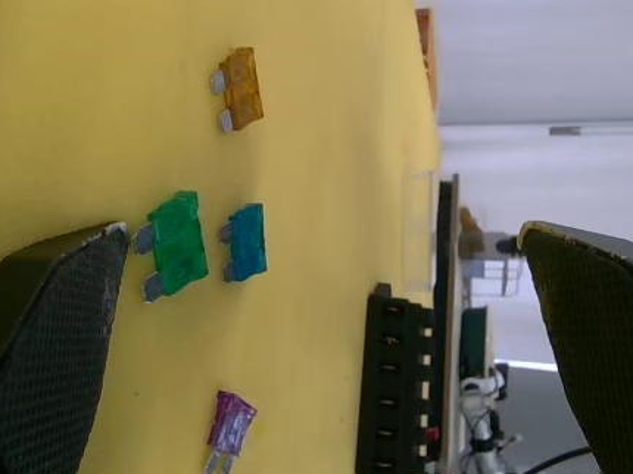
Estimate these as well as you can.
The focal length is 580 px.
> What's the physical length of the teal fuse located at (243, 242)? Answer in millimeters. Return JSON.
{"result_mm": 19}
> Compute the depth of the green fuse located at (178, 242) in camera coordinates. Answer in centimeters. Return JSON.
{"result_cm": 12.0}
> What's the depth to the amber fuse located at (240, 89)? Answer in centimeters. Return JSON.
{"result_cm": 15.1}
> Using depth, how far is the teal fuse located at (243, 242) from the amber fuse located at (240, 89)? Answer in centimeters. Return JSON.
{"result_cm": 4.0}
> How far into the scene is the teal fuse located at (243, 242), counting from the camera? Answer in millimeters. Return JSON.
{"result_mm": 153}
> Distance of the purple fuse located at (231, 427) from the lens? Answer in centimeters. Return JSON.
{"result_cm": 14.4}
